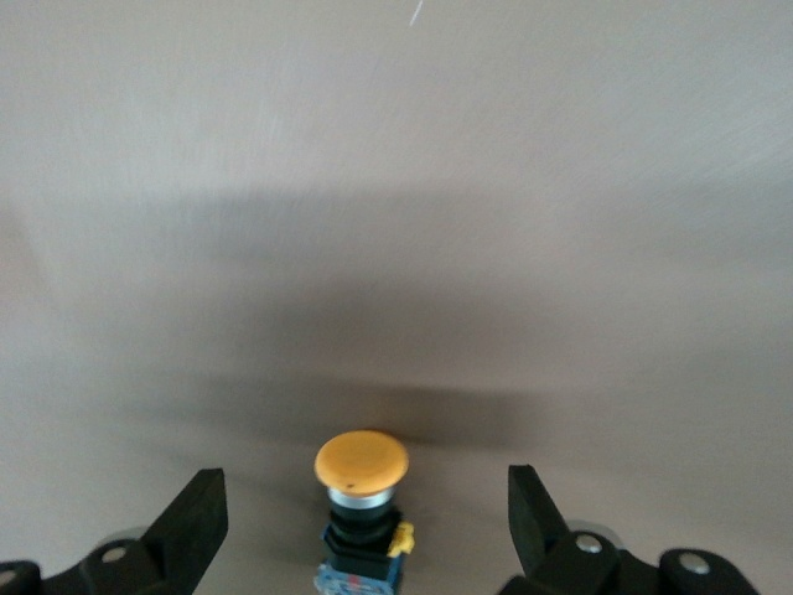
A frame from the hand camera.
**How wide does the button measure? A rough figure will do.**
40 mm

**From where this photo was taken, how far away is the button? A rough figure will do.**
205 mm

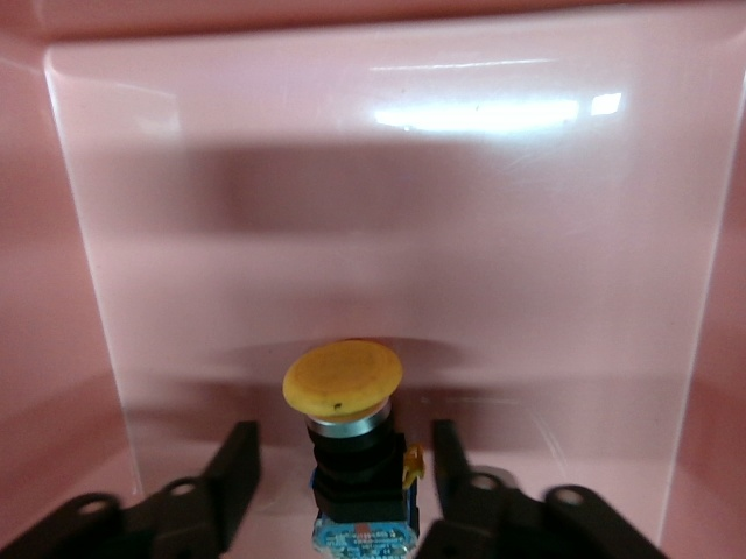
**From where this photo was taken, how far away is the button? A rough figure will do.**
150 mm

